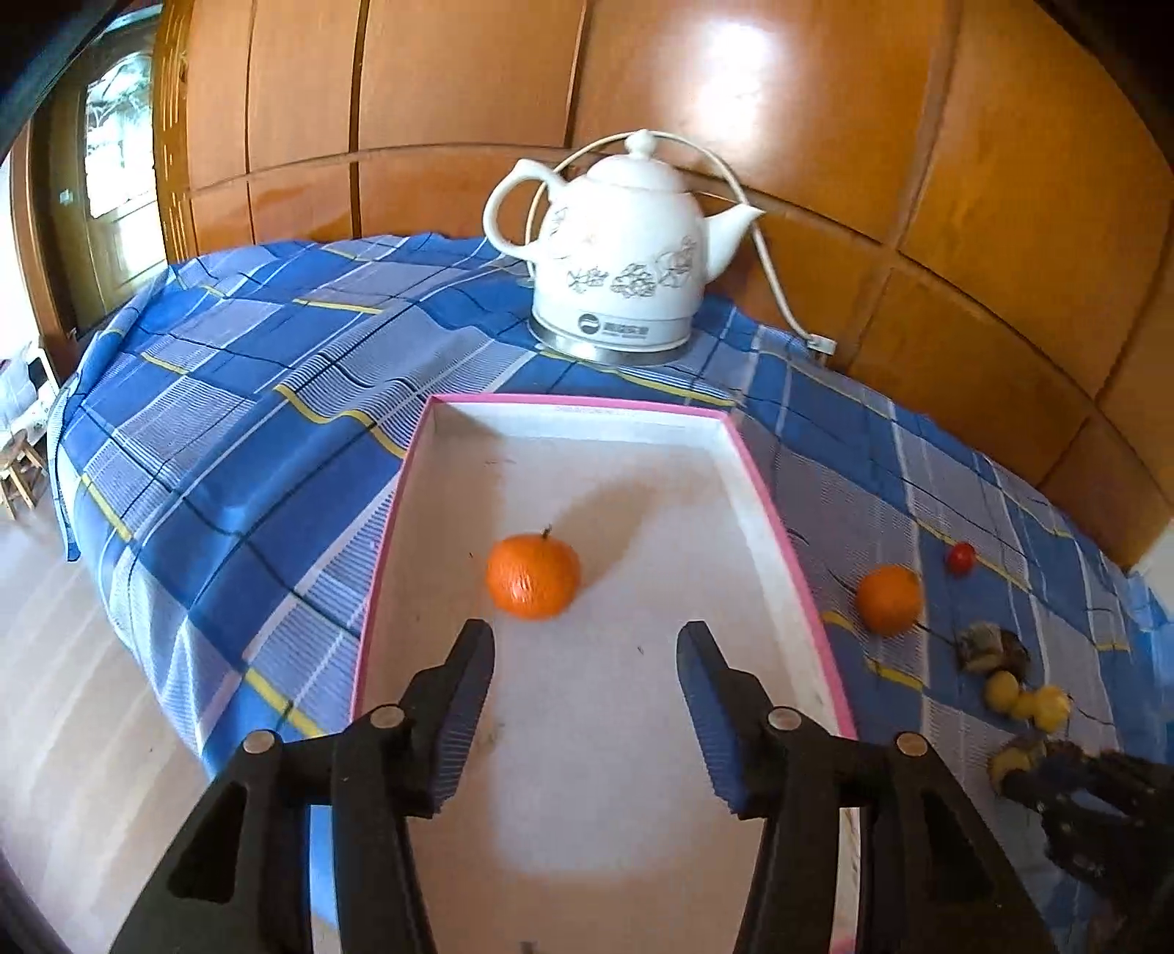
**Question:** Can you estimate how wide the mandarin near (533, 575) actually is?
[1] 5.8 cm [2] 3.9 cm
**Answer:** [2] 3.9 cm

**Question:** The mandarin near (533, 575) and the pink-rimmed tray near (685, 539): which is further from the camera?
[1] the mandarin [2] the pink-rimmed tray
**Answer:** [2] the pink-rimmed tray

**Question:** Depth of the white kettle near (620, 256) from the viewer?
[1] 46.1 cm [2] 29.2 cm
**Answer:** [2] 29.2 cm

